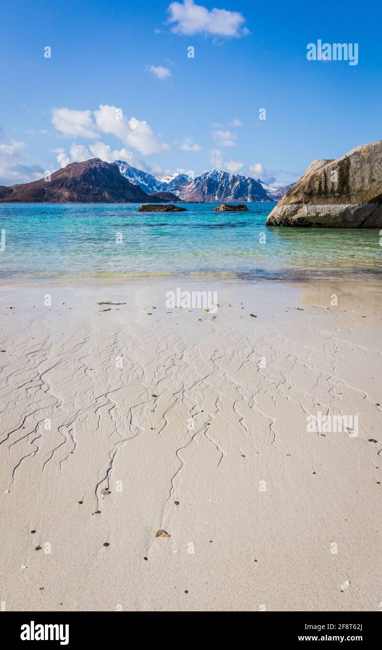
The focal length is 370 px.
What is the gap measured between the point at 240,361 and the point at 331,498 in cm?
259

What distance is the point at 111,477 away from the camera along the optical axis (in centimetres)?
303

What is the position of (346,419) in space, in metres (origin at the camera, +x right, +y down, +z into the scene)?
(1.65, 1.00, 3.88)

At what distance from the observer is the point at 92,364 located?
5.18 meters

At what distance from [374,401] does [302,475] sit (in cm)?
166

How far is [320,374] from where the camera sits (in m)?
4.87

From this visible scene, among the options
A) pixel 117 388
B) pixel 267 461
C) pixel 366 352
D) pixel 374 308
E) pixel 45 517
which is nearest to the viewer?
pixel 45 517

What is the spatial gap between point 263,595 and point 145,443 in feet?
5.36

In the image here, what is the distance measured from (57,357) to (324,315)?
521 centimetres

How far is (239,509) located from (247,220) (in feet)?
158

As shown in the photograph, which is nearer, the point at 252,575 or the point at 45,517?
the point at 252,575

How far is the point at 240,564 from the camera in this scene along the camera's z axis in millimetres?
2325

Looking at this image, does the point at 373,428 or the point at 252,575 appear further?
the point at 373,428

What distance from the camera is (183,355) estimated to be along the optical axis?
18.0 ft

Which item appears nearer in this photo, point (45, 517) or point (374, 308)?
point (45, 517)

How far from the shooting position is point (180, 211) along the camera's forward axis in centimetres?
7761

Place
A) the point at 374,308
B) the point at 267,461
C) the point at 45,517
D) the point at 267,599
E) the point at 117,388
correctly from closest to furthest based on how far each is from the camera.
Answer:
1. the point at 267,599
2. the point at 45,517
3. the point at 267,461
4. the point at 117,388
5. the point at 374,308

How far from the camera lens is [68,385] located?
181 inches

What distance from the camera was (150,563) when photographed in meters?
2.32

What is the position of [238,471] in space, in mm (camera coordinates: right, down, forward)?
(404, 1247, 3128)

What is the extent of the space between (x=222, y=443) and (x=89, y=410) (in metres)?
1.53

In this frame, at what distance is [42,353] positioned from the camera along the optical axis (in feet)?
18.3

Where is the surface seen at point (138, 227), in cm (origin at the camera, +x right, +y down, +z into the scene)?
(-506, -944, 3545)
